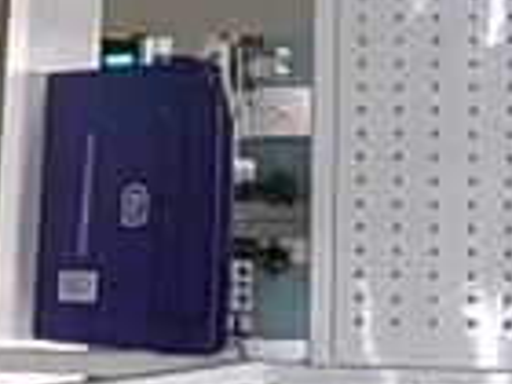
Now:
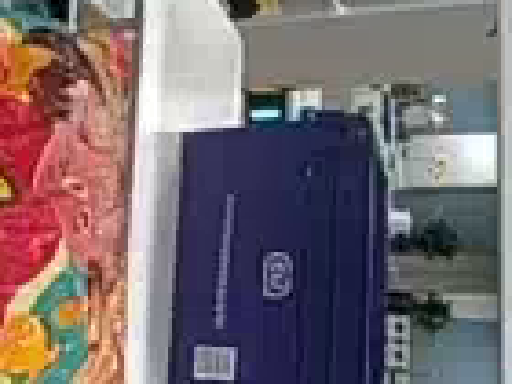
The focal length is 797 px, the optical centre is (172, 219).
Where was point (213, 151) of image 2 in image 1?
[75, 92]
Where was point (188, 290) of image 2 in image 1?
[53, 220]
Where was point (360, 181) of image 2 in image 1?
[208, 117]
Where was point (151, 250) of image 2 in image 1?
[21, 183]
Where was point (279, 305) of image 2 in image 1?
[136, 232]
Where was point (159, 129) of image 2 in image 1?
[27, 69]
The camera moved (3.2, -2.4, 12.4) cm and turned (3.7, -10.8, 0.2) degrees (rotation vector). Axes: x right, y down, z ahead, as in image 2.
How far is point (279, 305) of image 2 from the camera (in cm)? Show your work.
Same point in image 1: (136, 232)
Lens distortion: small
Without the rotation = (136, 232) rotated by (-3.7, 10.8, -0.2) degrees = (287, 284)
Disparity in y = 284 - 305 = -21 px
Pixels from centre = 284 - 219 = 65 px
Depth = (focal length * move down - pixels from centre * move ahead) / disparity = (797 * (-2.4) - 65 * 12.4) / (-21) = (-1912.8 - 806) / (-21) = -2718.8 / (-21) = 129.5 cm
